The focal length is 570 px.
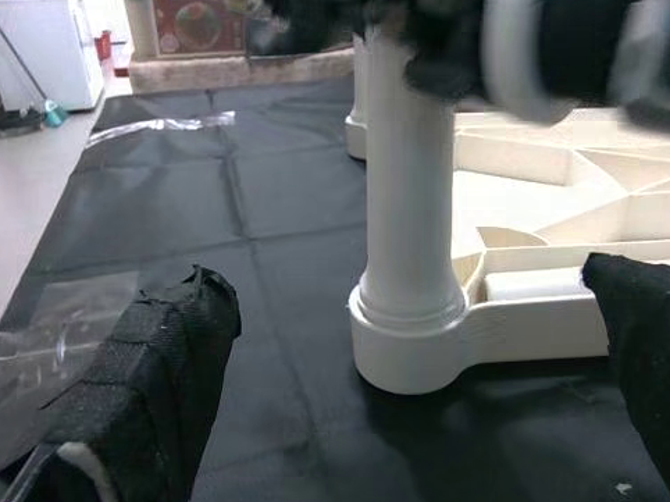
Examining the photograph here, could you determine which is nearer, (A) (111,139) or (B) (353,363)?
(B) (353,363)

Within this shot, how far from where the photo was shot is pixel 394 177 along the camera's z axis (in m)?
0.211

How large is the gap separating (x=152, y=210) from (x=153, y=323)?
15.45 inches

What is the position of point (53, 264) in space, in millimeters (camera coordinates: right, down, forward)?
(-180, 9, 379)

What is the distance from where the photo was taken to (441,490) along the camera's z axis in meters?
0.201

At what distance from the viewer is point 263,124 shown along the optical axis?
2.145ft

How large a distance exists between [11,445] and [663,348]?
0.244 m

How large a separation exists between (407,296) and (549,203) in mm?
217

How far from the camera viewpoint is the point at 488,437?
8.68 inches

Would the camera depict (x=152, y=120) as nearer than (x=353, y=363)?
No

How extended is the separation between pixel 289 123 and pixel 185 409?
1.967 ft

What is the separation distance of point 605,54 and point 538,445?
149 mm

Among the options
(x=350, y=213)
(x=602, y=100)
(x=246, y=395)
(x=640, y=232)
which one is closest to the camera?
(x=602, y=100)

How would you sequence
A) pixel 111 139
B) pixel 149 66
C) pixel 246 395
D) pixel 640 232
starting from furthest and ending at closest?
1. pixel 149 66
2. pixel 111 139
3. pixel 640 232
4. pixel 246 395

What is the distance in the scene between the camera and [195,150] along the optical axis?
585 millimetres

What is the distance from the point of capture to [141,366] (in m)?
0.072

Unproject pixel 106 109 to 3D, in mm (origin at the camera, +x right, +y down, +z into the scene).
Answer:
(-308, -192, 786)

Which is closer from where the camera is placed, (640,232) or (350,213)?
(640,232)

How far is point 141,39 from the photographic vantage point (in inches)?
46.04

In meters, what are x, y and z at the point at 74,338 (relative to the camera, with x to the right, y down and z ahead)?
(-0.132, 0.044, 0.301)

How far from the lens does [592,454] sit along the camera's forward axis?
20.7 cm

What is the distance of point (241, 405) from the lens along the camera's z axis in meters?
0.248
